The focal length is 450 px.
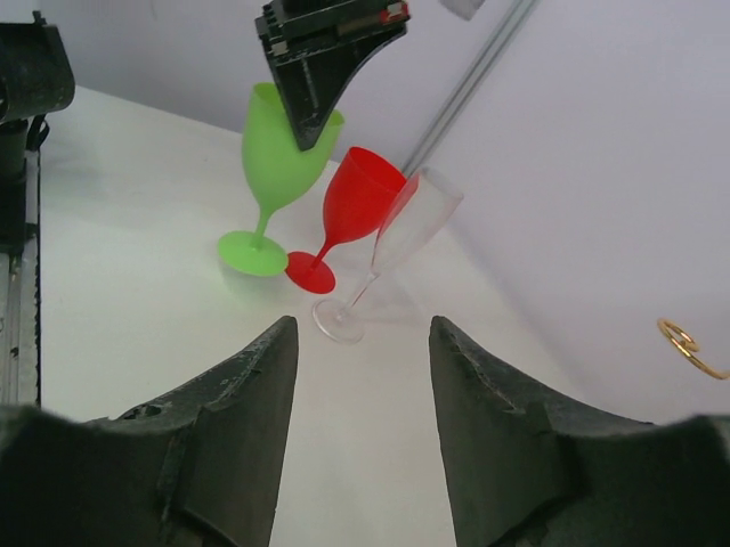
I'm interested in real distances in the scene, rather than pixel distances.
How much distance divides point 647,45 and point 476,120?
0.327 meters

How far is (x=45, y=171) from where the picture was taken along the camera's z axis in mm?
455

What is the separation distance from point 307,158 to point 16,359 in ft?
0.862

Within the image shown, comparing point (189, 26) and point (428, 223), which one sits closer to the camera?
point (428, 223)

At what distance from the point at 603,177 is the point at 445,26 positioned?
1.340 feet

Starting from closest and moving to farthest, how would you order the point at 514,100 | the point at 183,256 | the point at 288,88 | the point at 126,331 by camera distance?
1. the point at 288,88
2. the point at 126,331
3. the point at 183,256
4. the point at 514,100

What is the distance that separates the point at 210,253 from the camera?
499 millimetres

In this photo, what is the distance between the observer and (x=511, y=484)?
6.6 centimetres

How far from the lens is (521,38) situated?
875 mm

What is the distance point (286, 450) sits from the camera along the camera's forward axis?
37.5 centimetres

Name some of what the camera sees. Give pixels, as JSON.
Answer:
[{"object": "green glass", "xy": [272, 160]}, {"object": "clear glass", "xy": [413, 222]}, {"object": "red glass", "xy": [356, 205]}]

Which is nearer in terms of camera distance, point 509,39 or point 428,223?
point 428,223

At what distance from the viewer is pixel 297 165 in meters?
0.385

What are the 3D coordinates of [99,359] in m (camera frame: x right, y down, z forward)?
(-0.209, 0.067, 0.344)

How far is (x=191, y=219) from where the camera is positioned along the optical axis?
522 millimetres

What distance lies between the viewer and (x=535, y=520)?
0.064 metres

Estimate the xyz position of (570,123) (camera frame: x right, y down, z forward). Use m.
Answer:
(0.361, -0.268, 0.790)

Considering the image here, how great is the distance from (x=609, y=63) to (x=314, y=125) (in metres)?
0.645
